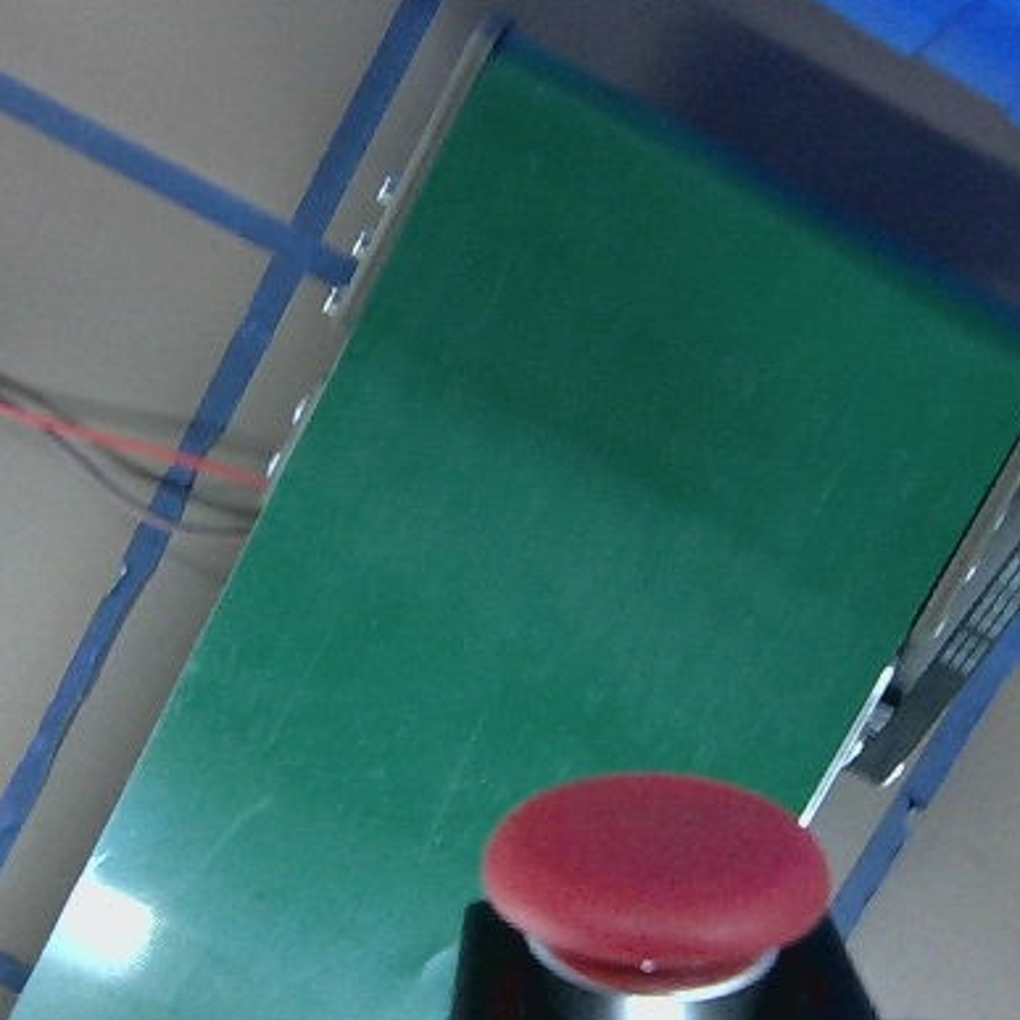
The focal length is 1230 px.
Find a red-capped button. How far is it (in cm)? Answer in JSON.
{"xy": [657, 884], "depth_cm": 13.4}
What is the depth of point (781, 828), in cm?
14.4
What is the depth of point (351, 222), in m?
0.352
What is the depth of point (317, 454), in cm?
29.0
